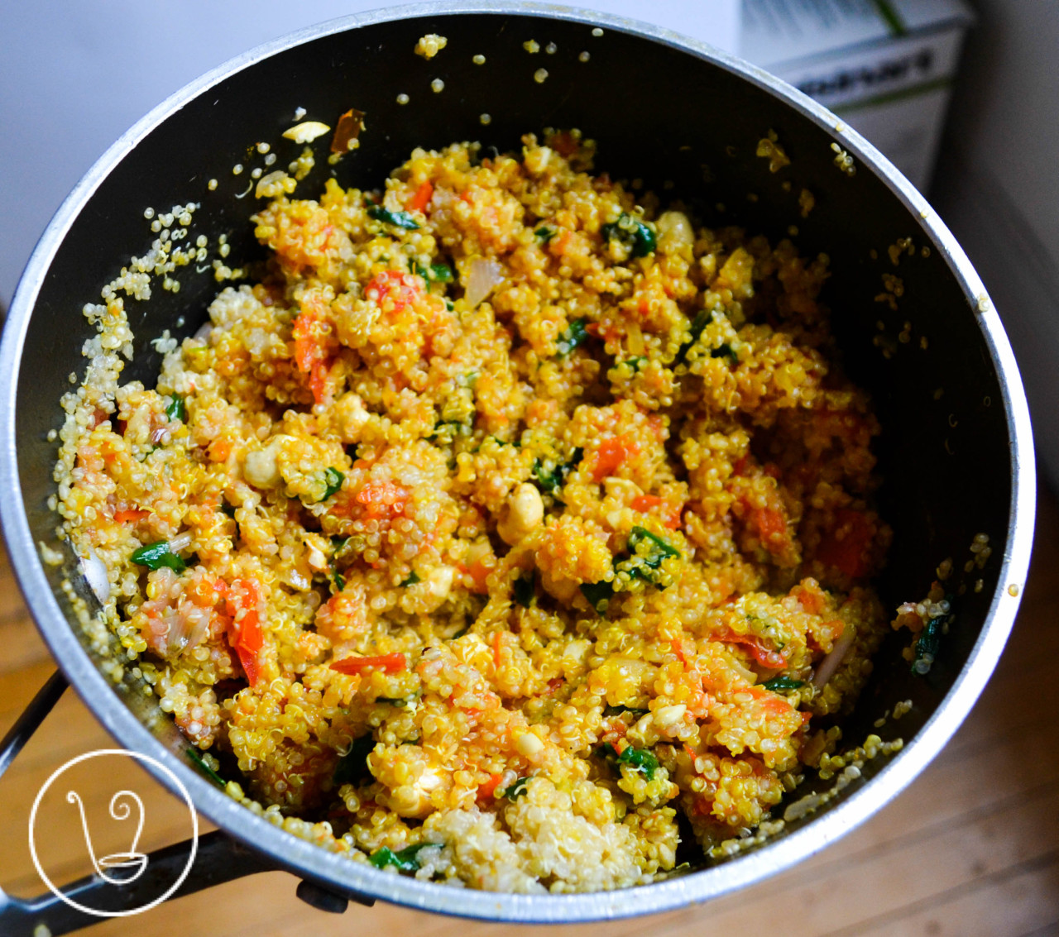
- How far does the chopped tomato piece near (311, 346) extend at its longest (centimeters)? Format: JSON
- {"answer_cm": 2.2}
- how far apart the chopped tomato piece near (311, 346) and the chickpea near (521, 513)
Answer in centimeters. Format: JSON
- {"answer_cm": 5.6}
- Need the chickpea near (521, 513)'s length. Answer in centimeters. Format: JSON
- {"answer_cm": 1.3}
